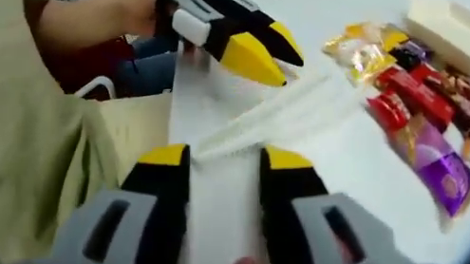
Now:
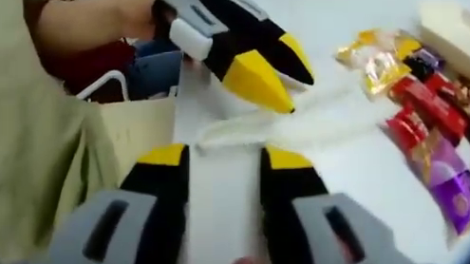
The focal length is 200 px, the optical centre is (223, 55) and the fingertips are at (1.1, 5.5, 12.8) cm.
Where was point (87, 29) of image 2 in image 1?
[90, 26]
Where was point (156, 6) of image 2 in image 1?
[159, 0]
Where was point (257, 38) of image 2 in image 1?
[250, 24]
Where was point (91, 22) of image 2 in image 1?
[94, 18]
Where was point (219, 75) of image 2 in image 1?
[218, 56]
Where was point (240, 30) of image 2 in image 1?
[234, 18]
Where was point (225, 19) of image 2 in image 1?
[221, 9]
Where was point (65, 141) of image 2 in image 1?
[67, 134]
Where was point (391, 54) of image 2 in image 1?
[377, 46]
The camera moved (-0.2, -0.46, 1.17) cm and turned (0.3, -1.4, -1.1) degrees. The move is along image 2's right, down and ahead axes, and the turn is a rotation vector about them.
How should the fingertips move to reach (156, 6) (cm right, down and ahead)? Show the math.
Match in image 1: (159, 0)
Lens distortion: small
Without the rotation = (159, 0) rotated by (-0.3, 1.4, 1.1) degrees = (165, 0)
Parallax in x = 165 - 156 = 9 px, too small to triangulate
Estimated depth ≈ 16.4 cm
Right of the camera ≈ -5.8 cm
Down from the camera ≈ -4.4 cm
Offset = (right, down, depth) - fingertips = (-5.8, -4.4, 16.4) - (1.1, 5.5, 12.8) = (-6.9, -9.9, 3.6) cm
Between the fingers? no
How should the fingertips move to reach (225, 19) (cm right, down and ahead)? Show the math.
Match in image 1: (221, 9)
Lens distortion: small
Without the rotation = (221, 9) rotated by (-0.3, 1.4, 1.1) degrees = (227, 10)
Parallax in y = 10 - 19 = -9 px, too small to triangulate
Estimated depth ≈ 17.5 cm
Right of the camera = (x - centre x) × depth / focal length = (225 - 223) × 17.5 / 200 = 0.2 cm
Down from the camera = (y - centre y) × depth / focal length = (19 - 55) × 17.5 / 200 = -3.1 cm
Offset = (right, down, depth) - fingertips = (0.2, -3.1, 17.5) - (1.1, 5.5, 12.8) = (-0.9, -8.6, 4.7) cm
Between the fingers? no
